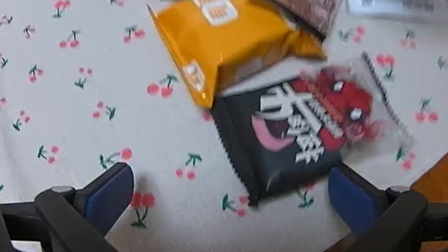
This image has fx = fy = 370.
<question>How far does the black packet extend at its longest in m? Answer in a sentence.</question>
<answer>The length of the black packet is about 0.074 m.</answer>
<question>Am I right that the black packet is wider than 0.03 m?</question>
<answer>yes</answer>
